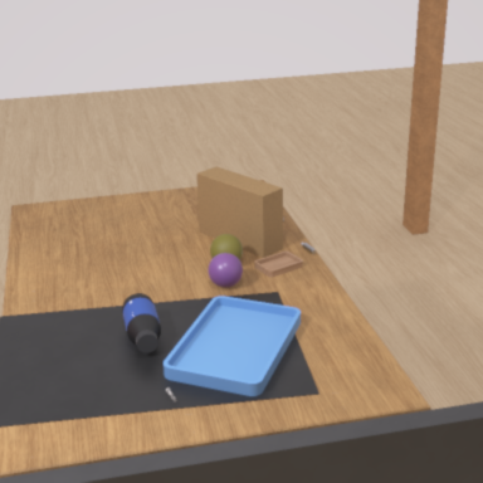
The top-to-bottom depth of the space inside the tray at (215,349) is 0.5 inches.
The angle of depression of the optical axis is 25°.
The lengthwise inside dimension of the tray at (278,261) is 2.6 inches.
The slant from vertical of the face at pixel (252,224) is 0°.
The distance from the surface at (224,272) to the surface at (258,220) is 5.9 inches.
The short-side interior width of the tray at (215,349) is 5.1 inches.
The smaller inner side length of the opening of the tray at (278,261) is 1.7 inches.
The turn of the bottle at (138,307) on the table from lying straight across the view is 76°.
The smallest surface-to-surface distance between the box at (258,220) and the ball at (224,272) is 3.6 inches.
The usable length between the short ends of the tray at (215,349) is 7.8 inches.
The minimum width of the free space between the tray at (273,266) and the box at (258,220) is 0.7 inches.
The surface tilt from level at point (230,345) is 0°.
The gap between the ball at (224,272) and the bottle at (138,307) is 4.8 inches.
